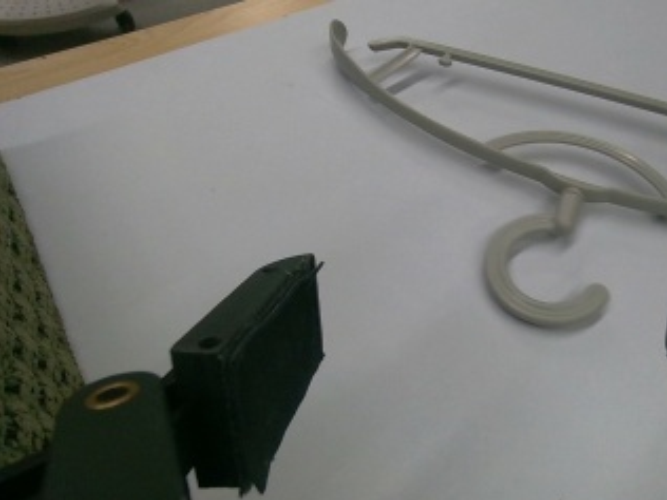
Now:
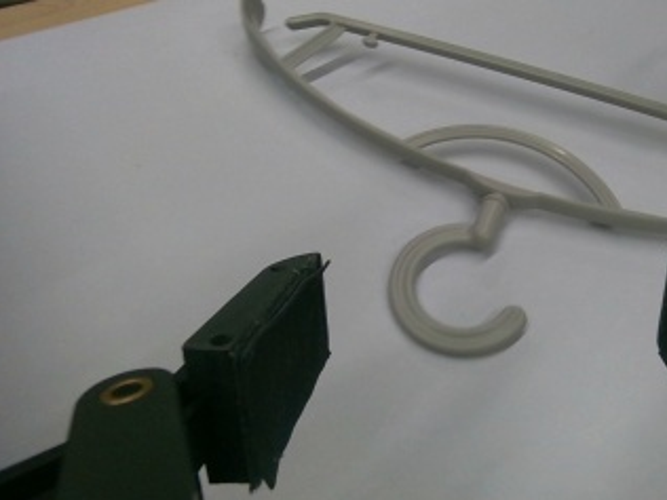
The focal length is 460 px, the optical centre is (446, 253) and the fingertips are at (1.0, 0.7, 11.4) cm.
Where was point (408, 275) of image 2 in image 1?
[500, 258]
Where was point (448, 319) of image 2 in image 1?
[540, 295]
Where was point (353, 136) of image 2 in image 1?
[436, 143]
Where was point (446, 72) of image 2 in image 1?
[516, 84]
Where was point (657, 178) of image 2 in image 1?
out of view
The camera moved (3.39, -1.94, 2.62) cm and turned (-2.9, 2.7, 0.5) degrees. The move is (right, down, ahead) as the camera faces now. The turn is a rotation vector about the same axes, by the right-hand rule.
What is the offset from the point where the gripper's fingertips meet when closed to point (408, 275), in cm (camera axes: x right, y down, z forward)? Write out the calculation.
Match in image 1: (500, 258)
Lens distortion: small
With the camera's turn undone = (500, 258) rotated by (2.9, -2.7, -0.5) degrees = (478, 234)
Disparity in x = 478 − 408 = 70 px
Pixels from centre = 478 − 446 = 32 px
Depth = (focal length × move right − pixels from centre × move ahead) / disparity = (460 × 3.39 − 32 × 2.62) / 70 = (1559.4 − 83.84) / 70 = 1475.56 / 70 = 21.1 cm
Right of the camera = (x − centre x) × depth / focal length = (408 − 446) × 21.1 / 460 = -1.7 cm
Down from the camera = (y − centre y) × depth / focal length = (275 − 253) × 21.1 / 460 = 1.0 cm
From the fingertips = (right, down, depth) − fingertips = (-1.7, 1.0, 21.1) − (1.0, 0.7, 11.4) = (-2.7, 0.3, 9.7) cm
Would the fingertips close on that exact spot? no
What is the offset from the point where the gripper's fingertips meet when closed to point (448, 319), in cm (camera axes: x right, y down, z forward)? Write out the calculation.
Match in image 1: (540, 295)
Lens distortion: small
With the camera's turn undone = (540, 295) rotated by (2.9, -2.7, -0.5) degrees = (518, 271)
Disparity in x = 518 − 448 = 70 px
Pixels from centre = 518 − 446 = 72 px
Depth = (focal length × move right − pixels from centre × move ahead) / disparity = (460 × 3.39 − 72 × 2.62) / 70 = (1559.4 − 188.64) / 70 = 1370.76 / 70 = 19.6 cm
Right of the camera = (x − centre x) × depth / focal length = (448 − 446) × 19.6 / 460 = 0.1 cm
Down from the camera = (y − centre y) × depth / focal length = (319 − 253) × 19.6 / 460 = 2.8 cm
From the fingertips = (right, down, depth) − fingertips = (0.1, 2.8, 19.6) − (1.0, 0.7, 11.4) = (-0.9, 2.1, 8.2) cm
Would the fingertips close on that exact spot? no
